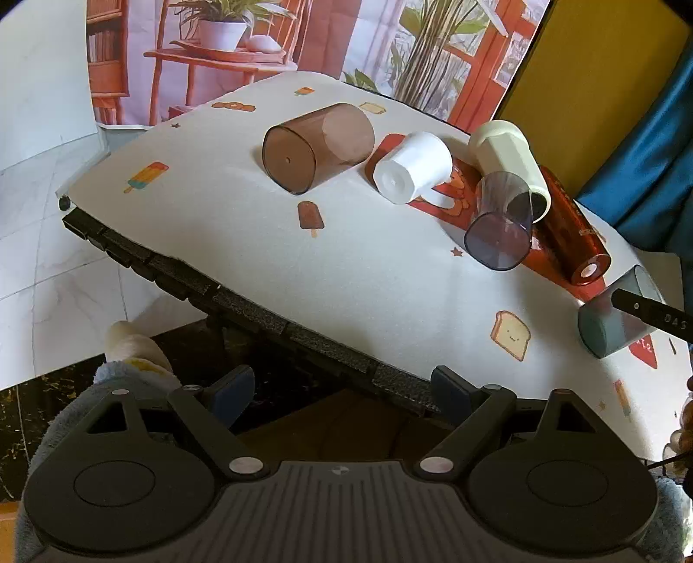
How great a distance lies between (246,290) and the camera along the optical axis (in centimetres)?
21.1

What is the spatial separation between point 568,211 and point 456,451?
39.7cm

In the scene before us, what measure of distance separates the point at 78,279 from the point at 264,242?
0.792 m

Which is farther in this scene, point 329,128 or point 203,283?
point 329,128

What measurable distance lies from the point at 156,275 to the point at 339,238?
145 mm

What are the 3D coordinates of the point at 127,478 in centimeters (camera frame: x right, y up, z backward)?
(-4.3, -3.7, -4.7)

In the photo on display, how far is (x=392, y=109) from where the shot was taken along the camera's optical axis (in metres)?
0.478

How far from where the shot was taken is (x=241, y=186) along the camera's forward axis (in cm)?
26.9

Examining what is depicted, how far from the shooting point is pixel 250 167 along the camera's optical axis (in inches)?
11.33

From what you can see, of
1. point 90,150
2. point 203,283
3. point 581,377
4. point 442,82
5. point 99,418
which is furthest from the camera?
point 90,150

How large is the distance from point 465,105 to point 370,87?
0.753ft

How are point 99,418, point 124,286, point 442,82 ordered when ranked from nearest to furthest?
point 99,418, point 442,82, point 124,286

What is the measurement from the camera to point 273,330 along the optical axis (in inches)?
7.92

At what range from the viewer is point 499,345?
239 millimetres

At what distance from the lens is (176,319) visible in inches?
27.99

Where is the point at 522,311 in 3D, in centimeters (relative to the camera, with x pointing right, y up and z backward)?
(17.0, -1.6, -26.8)

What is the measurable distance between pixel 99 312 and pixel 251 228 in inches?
26.59

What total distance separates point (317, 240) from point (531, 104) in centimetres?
65.9

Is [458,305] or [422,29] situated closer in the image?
[458,305]

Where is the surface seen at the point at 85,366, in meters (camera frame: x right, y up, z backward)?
(-0.580, -0.163, -0.555)

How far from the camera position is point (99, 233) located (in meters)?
0.206

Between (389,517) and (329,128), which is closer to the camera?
(389,517)

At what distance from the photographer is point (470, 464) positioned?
0.061 m
